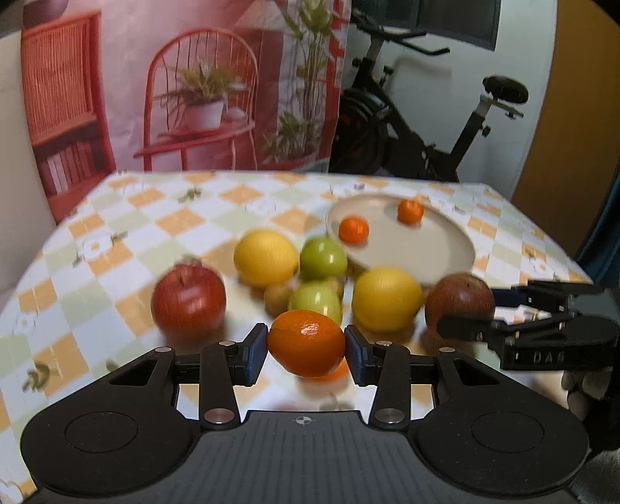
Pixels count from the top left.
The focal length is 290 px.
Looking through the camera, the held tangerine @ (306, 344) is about 134 millimeters away.
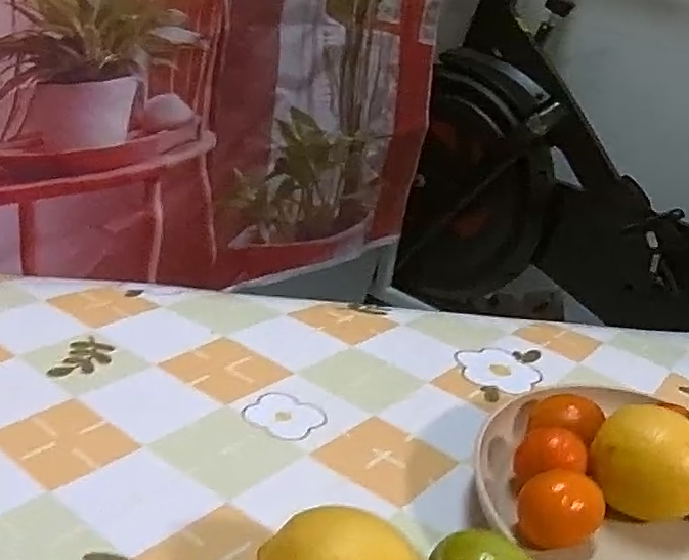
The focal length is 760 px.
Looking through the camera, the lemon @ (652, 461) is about 327 millimeters away.
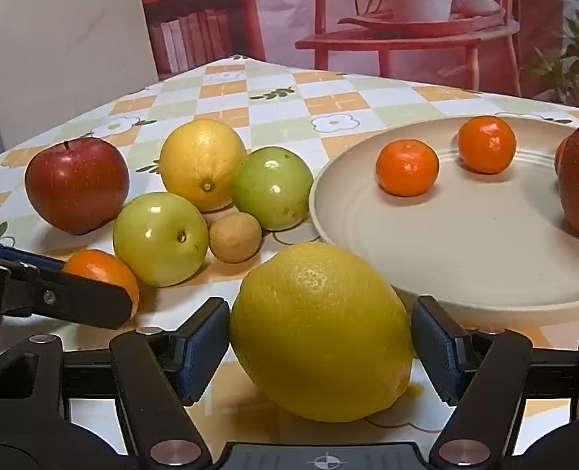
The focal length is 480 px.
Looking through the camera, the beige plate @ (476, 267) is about 218 millimeters away.
